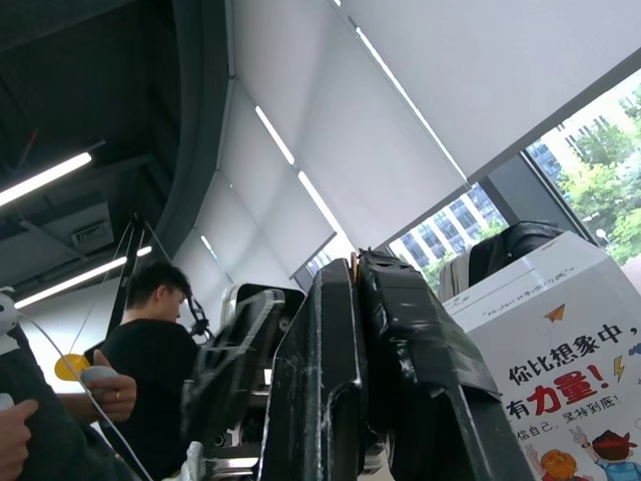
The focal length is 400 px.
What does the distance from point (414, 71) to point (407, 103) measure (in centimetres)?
10.6

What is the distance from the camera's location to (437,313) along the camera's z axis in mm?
68

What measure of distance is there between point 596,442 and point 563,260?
115mm

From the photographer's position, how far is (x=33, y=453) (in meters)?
0.55

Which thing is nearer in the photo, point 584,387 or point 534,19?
point 584,387

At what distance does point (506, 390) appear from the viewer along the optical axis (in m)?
0.26

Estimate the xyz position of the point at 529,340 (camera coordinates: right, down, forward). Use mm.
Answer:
(137, 63, 251)

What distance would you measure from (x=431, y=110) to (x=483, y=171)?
0.756 feet

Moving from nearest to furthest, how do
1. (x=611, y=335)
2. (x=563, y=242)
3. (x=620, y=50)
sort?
1. (x=611, y=335)
2. (x=563, y=242)
3. (x=620, y=50)

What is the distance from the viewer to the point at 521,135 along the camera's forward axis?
0.98 metres

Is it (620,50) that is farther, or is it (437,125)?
(437,125)

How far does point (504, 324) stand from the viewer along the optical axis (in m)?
0.26

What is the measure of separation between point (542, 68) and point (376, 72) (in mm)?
502

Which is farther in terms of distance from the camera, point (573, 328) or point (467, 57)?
point (467, 57)

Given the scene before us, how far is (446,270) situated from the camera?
35.71 inches

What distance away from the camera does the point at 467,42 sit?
97.8 centimetres

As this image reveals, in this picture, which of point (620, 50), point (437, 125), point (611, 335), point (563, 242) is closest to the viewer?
point (611, 335)

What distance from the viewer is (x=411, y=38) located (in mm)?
1079

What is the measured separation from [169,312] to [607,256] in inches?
47.47

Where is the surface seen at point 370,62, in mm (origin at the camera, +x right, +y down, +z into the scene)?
(175, -565, 1247)

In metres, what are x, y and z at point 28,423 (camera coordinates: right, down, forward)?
(-0.408, 0.260, 0.561)

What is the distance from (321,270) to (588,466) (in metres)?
0.26

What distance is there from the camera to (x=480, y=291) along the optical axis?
0.34 metres
